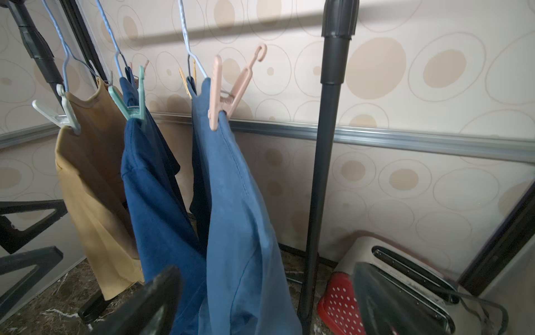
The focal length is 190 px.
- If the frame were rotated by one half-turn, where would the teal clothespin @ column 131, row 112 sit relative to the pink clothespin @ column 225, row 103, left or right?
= right
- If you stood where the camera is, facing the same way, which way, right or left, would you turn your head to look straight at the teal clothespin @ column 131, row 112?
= left
